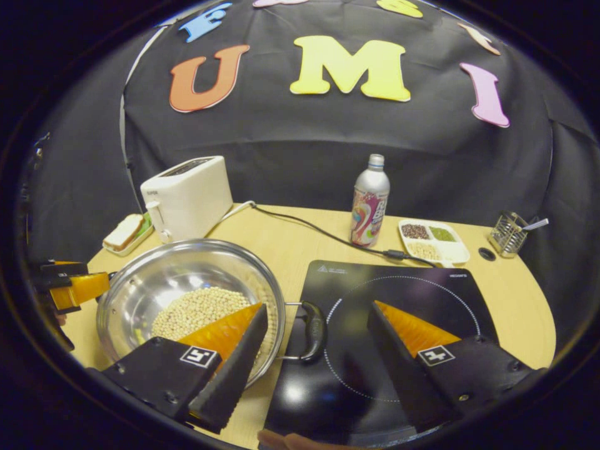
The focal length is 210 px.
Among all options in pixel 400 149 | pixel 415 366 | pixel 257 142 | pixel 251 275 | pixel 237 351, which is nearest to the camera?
pixel 415 366

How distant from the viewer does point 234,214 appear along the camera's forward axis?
514 millimetres

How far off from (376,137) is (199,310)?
621 mm

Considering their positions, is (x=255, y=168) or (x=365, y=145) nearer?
(x=365, y=145)

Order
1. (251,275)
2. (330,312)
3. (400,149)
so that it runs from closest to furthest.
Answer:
(330,312) < (251,275) < (400,149)

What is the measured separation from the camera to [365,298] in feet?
0.745

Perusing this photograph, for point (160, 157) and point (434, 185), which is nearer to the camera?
point (434, 185)

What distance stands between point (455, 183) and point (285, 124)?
58.4 cm

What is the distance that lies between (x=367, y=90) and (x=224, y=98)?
1.423 ft

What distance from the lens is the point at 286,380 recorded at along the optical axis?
0.458 feet

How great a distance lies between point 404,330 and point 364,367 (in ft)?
0.333

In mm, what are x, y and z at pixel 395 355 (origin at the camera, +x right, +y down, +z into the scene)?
(50, 81, 78)

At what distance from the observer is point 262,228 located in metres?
0.456

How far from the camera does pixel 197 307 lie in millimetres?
233

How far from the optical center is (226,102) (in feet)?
1.602

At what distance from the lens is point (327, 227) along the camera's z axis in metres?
0.454

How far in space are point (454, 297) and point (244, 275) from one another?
11.57 inches

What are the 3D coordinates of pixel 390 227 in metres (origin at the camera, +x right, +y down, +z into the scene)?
(0.218, 0.005, 0.448)

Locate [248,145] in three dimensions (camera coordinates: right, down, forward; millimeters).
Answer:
(-164, -279, 568)

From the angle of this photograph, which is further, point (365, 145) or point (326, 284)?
point (365, 145)

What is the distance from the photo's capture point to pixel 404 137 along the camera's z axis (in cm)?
48.4

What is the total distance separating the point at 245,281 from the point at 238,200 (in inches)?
18.95

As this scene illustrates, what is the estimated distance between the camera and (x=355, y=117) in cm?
48.8
